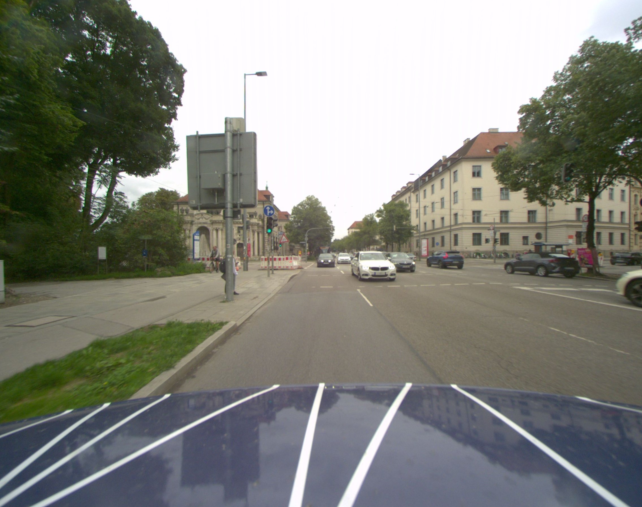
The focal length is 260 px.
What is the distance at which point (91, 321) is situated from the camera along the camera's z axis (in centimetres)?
598

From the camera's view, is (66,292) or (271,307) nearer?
(271,307)

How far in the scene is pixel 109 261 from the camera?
1594 centimetres

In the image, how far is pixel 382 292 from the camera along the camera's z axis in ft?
32.3

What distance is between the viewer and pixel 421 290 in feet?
32.6

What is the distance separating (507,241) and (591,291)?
45.0 m

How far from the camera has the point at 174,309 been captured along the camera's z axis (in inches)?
283

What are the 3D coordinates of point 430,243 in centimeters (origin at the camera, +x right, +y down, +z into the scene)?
(2625, -236, 6179)

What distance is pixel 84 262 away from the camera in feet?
49.9

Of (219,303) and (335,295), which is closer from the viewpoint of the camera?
(219,303)

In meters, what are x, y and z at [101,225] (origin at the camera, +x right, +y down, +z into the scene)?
(-14.09, -1.80, 16.58)

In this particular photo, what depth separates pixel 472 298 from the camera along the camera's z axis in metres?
8.15

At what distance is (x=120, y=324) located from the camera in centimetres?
569

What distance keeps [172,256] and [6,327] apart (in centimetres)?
1091

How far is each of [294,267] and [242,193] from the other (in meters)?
13.1

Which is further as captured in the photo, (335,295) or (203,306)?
(335,295)

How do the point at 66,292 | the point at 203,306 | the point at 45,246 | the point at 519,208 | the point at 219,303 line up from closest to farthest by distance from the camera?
the point at 203,306, the point at 219,303, the point at 66,292, the point at 45,246, the point at 519,208

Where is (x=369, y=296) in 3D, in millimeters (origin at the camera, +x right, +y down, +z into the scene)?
(1701, 1520, 8987)

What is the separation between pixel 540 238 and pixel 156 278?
195 feet

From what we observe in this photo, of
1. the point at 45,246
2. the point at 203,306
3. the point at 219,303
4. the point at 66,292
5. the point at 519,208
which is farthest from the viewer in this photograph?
the point at 519,208

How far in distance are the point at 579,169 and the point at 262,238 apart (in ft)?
158

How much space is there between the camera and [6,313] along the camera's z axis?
6779 mm

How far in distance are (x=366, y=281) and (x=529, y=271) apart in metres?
11.0
